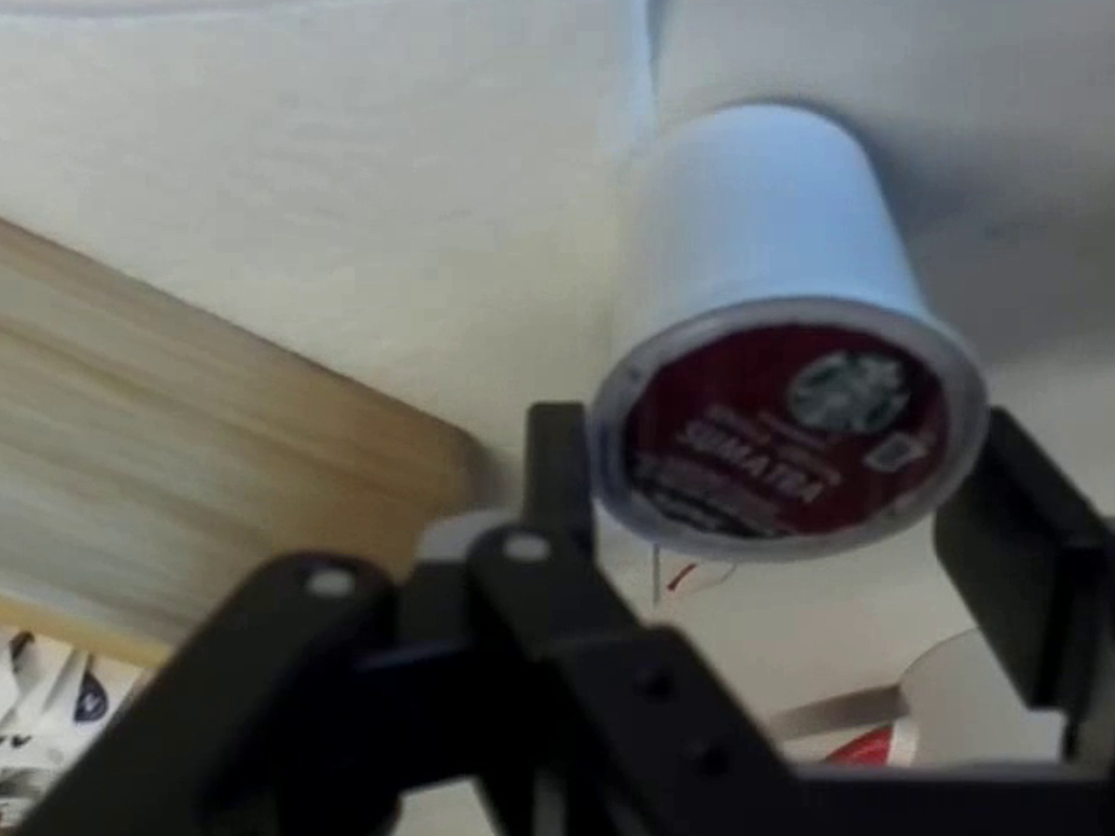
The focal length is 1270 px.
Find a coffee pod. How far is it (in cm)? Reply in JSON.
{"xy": [783, 324], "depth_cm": 14.0}
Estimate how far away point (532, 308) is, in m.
0.208
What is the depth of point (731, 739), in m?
0.090
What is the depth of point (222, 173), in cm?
18.9
